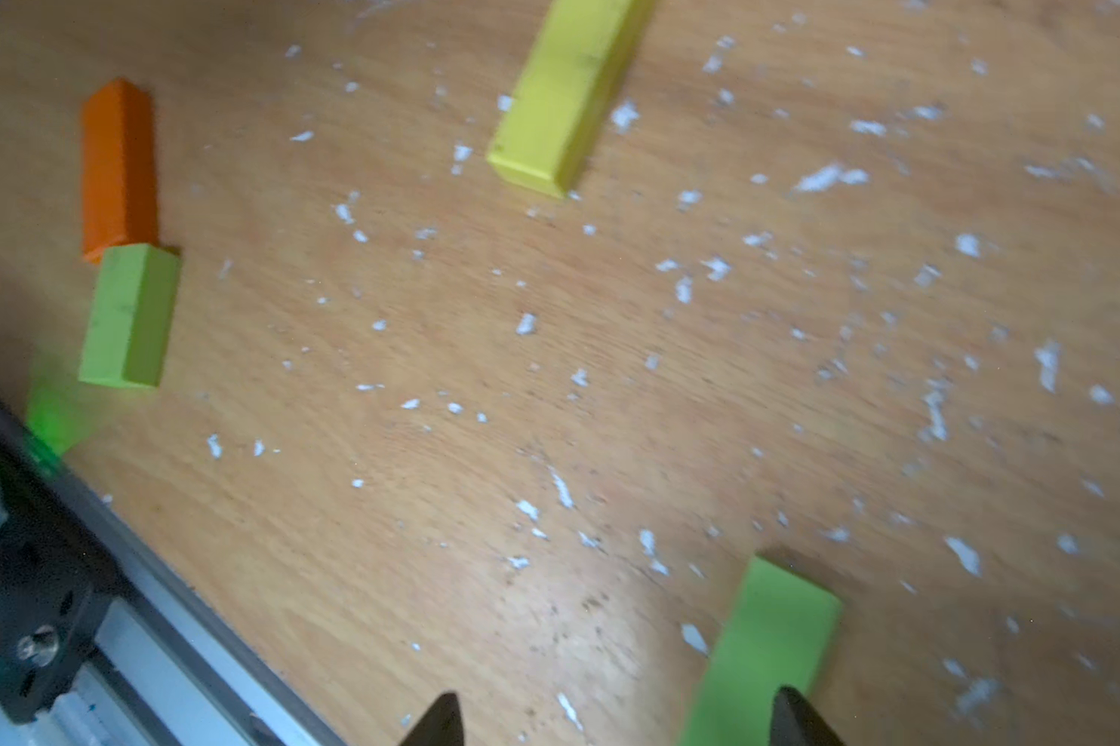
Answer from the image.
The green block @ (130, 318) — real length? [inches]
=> around 2.4 in
